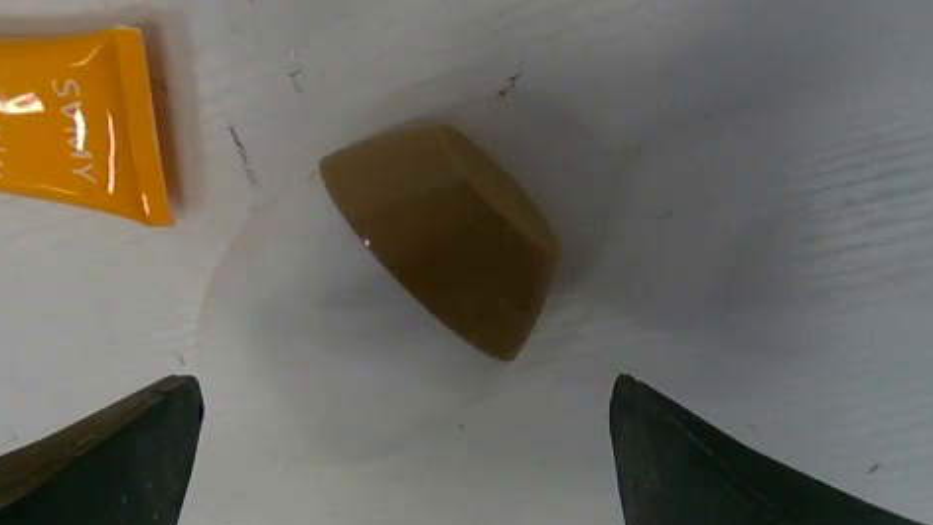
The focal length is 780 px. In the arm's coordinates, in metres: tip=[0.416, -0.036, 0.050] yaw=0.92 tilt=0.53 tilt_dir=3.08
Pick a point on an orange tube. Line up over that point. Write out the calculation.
Orange tube: at (48, 119)
Where the gripper would land: (455, 320)
Gap right in the picture ≈ -0.089 m
Gap up in the picture ≈ 0.044 m
Picture right, in the arm's axes = (cos(yaw), sin(yaw)) = (cos(0.92), sin(0.92)) = (0.606, 0.796)
Picture up, in the arm's axes = (-sin(yaw), cos(yaw)) = (-0.796, 0.606)
Move = gap right × picture right + gap up × picture up = -0.089 × (0.606, 0.796) + 0.044 × (-0.796, 0.606) = (-0.089, -0.044) m
New position = tip + move = (0.416, -0.036) + (-0.089, -0.044) = (0.327, -0.080) m
Length of the move = √((-0.089)² + (-0.044)²) = 0.099 m
Lined up before the move (within 0.02 m)? 0.099 ≥ 0.02, so no
